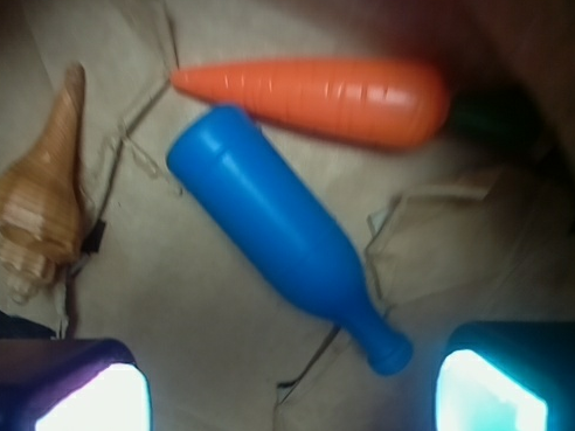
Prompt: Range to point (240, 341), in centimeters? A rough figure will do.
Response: About 15 cm

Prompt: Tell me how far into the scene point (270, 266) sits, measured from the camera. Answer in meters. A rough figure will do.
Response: About 0.13 m

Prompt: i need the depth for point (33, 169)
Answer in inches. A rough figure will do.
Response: About 5 in

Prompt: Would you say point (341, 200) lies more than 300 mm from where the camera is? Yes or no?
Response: No

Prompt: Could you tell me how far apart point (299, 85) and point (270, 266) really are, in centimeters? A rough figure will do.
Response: About 6 cm

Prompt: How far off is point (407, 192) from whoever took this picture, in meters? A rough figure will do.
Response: About 0.15 m

